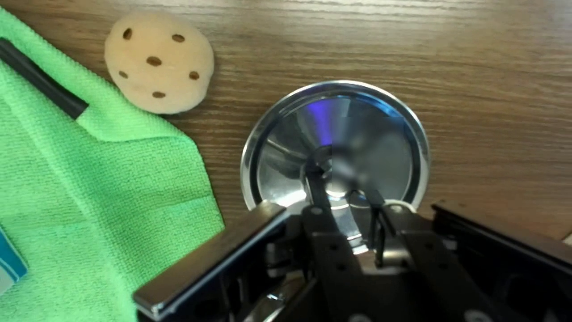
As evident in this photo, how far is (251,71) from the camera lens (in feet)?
0.658

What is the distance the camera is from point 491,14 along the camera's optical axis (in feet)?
0.671

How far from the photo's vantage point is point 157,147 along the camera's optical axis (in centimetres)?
20.2

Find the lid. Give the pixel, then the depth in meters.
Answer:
[324,133], 0.192 meters

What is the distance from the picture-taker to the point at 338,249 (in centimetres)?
10.2

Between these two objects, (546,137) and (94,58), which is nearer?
(94,58)

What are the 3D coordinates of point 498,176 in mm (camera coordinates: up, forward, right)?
(-10, 228, 147)

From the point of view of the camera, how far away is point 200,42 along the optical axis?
175 mm

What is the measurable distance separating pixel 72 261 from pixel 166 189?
7.9 centimetres

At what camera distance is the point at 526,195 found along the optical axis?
23.3cm

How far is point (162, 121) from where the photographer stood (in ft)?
0.636

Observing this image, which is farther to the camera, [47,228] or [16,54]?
[47,228]

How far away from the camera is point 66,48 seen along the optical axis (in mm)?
190

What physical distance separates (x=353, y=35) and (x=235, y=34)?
0.072m

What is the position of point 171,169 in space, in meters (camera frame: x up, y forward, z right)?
(-0.005, 0.206, -0.072)

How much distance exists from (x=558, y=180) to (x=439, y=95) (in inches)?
4.35

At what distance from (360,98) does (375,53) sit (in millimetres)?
37

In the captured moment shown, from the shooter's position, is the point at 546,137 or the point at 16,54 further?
the point at 546,137
